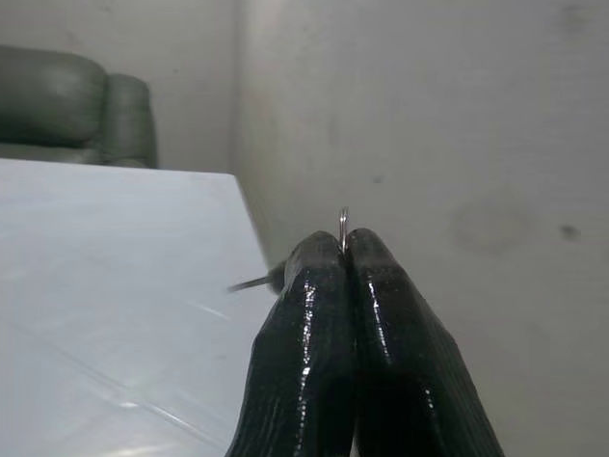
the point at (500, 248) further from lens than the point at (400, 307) Yes.
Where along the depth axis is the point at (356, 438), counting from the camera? 0.064 meters.
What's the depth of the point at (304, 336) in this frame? 0.061 meters.
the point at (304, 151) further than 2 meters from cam No.
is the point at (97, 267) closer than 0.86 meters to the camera Yes.
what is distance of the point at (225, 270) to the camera 0.419 meters.
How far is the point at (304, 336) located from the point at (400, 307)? 0.017 meters.
